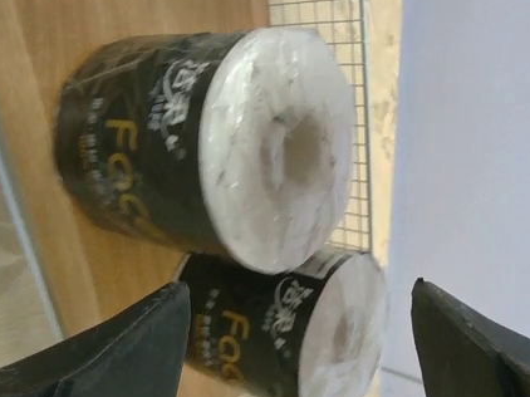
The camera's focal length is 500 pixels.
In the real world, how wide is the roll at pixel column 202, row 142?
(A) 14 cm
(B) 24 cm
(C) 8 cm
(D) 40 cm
(C) 8 cm
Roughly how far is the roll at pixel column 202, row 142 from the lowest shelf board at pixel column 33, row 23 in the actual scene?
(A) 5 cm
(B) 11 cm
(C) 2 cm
(B) 11 cm
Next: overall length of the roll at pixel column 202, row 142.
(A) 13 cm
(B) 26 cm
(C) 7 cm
(A) 13 cm
